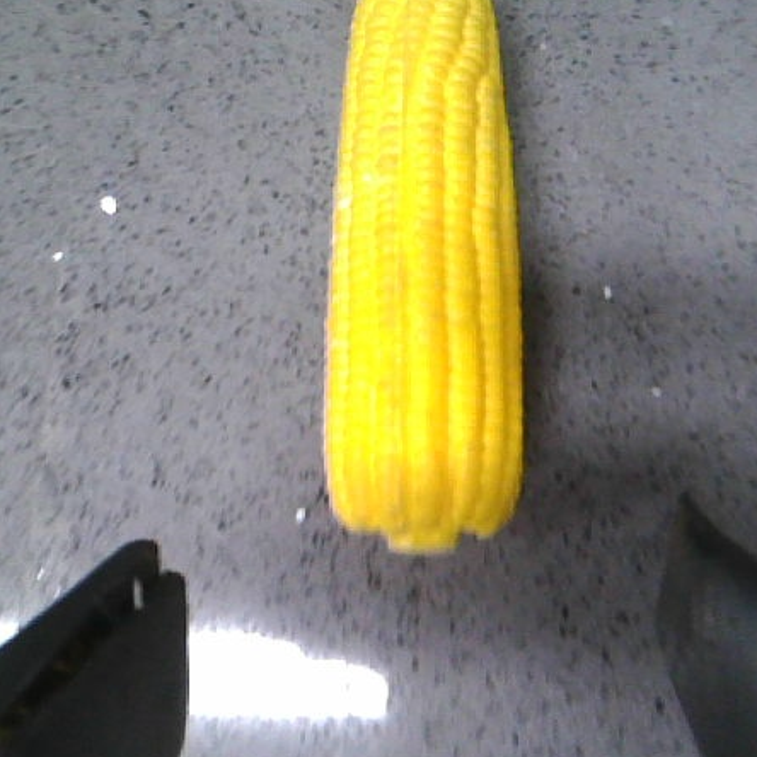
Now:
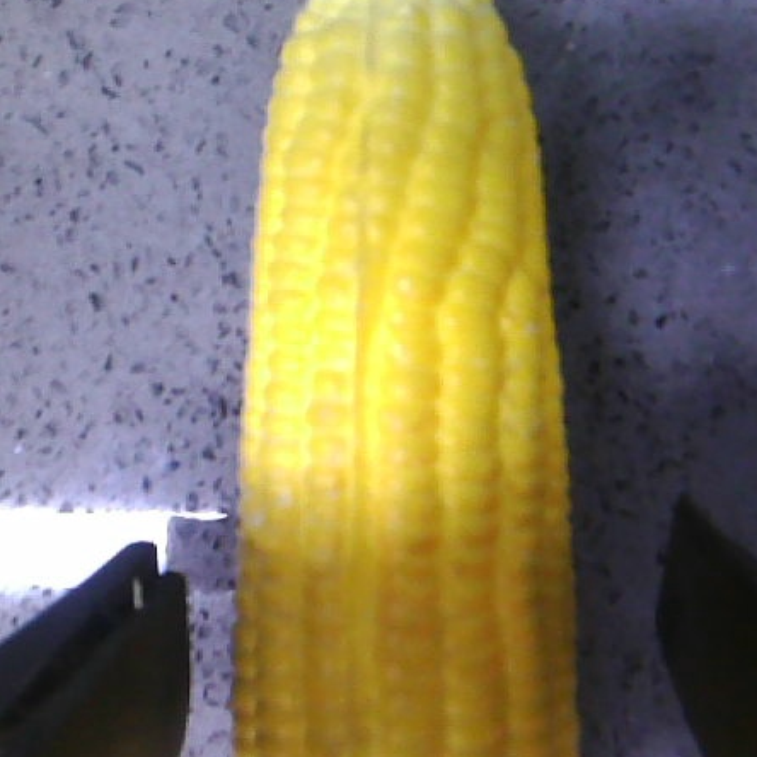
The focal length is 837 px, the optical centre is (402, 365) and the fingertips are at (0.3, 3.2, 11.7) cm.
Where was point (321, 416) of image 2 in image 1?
[385, 133]
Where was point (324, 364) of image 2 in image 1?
[387, 109]
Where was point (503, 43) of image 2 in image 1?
out of view
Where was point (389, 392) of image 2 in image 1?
[419, 118]
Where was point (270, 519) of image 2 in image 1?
[355, 194]
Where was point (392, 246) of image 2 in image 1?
[422, 52]
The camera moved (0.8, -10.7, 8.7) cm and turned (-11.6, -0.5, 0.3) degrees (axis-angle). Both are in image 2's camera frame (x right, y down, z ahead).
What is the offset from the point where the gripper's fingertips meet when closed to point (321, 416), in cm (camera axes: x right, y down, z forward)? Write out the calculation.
Same point in image 1: (385, 133)
Lens distortion: small
With the camera's turn undone = (385, 133) rotated by (11.6, 0.5, -0.3) degrees = (389, -63)
Disparity in y = -63 - 416 = -479 px
Pixels from centre = -63 - 365 = -428 px
Depth = (focal length * move down - pixels from centre * move ahead) / disparity = (837 * (-10.7) - (-428) * 8.7) / (-479) = (-8955.9 - (-3723.6)) / (-479) = -5232.3 / (-479) = 10.9 cm
Right of the camera = (x - centre x) * depth / focal length = (321 - 402) * 10.9 / 837 = -1.1 cm
Down from the camera = (y - centre y) * depth / focal length = (416 - 365) * 10.9 / 837 = 0.7 cm
From the fingertips = (right, down, depth) - fingertips = (-1.1, 0.7, 10.9) - (0.3, 3.2, 11.7) = (-1.4, -2.5, -0.8) cm
Between the fingers? no
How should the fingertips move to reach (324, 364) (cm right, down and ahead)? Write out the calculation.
Same point in image 1: (387, 109)
Lens distortion: small
With the camera's turn undone = (387, 109) rotated by (11.6, 0.5, -0.3) degrees = (391, -91)
Disparity in y = -91 - 364 = -455 px
Pixels from centre = -91 - 365 = -456 px
Depth = (focal length * move down - pixels from centre * move ahead) / disparity = (837 * (-10.7) - (-456) * 8.7) / (-455) = (-8955.9 - (-3967.2)) / (-455) = -4988.7 / (-455) = 11.0 cm
Right of the camera = (x - centre x) * depth / focal length = (324 - 402) * 11.0 / 837 = -1.0 cm
Down from the camera = (y - centre y) * depth / focal length = (364 - 365) * 11.0 / 837 = 0.0 cm
From the fingertips = (right, down, depth) - fingertips = (-1.0, 0.0, 11.0) - (0.3, 3.2, 11.7) = (-1.3, -3.2, -0.7) cm
Between the fingers? no
